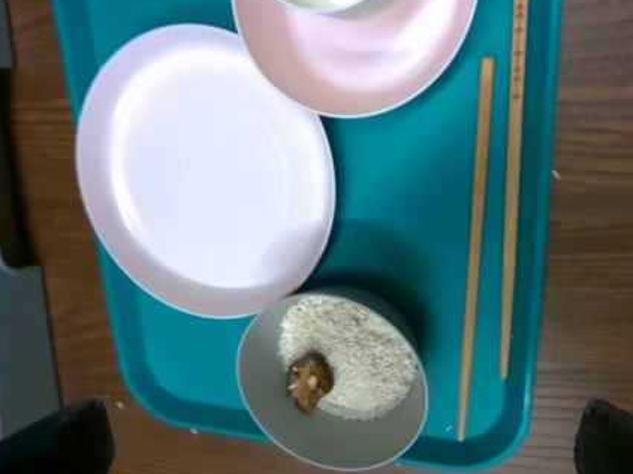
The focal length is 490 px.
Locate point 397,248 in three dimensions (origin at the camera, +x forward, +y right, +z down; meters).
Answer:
(0.301, 0.051, 0.008)

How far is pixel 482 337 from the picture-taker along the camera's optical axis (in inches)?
11.65

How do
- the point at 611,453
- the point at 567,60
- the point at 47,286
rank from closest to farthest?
the point at 611,453 < the point at 567,60 < the point at 47,286

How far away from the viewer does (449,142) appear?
0.275 m

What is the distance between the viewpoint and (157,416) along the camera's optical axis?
1.276 feet

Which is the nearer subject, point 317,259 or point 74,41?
point 317,259

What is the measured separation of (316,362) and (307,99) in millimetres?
164

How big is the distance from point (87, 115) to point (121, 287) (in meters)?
0.128

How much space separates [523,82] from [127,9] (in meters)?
0.250

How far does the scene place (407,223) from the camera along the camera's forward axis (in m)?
0.295

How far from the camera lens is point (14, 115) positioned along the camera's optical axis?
1.251ft

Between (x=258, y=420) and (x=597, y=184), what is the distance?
248mm

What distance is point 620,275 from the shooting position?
0.868ft

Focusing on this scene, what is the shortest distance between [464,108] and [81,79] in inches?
9.97

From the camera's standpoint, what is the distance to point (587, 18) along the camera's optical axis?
0.240 m

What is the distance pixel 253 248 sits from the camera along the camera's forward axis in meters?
0.331

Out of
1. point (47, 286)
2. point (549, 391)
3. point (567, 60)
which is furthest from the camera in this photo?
point (47, 286)

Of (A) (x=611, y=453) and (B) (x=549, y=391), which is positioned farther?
(B) (x=549, y=391)

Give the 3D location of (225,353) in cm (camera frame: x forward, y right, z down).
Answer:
(36.9, -6.8, 8.8)

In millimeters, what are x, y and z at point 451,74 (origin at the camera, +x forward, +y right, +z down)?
(265, 74, -90)

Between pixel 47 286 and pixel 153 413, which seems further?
pixel 47 286

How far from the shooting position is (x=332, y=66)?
0.901ft

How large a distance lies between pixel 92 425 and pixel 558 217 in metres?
0.256
